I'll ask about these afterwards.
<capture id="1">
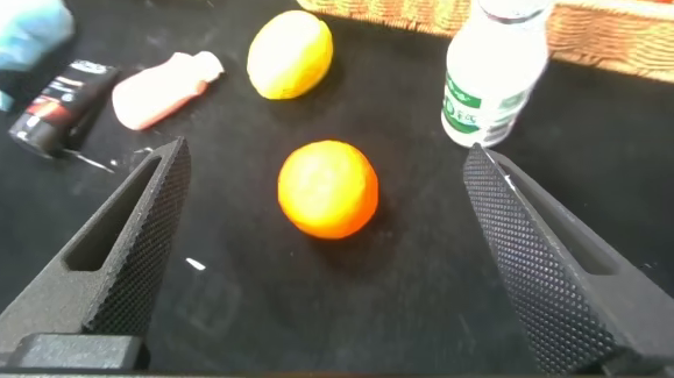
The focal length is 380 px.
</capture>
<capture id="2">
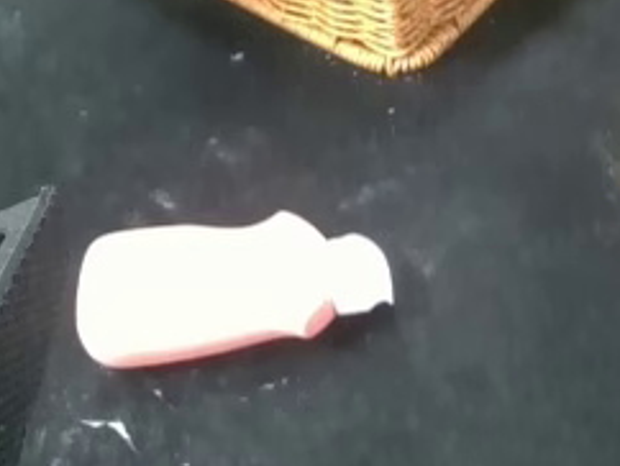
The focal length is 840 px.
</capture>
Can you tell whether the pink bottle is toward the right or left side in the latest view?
left
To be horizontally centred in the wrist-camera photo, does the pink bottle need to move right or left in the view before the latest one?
right
